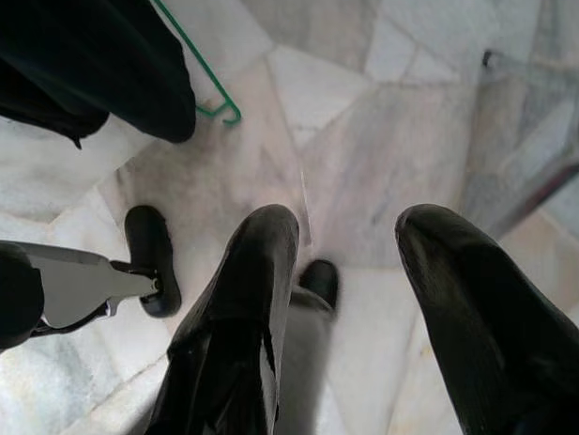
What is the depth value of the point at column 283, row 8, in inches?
25.1 inches
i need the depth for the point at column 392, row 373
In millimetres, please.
652 millimetres
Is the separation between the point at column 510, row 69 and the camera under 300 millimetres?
nope
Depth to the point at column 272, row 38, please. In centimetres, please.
64.0 centimetres
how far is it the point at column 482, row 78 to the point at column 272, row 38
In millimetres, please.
358 millimetres
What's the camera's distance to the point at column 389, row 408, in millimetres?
657 millimetres
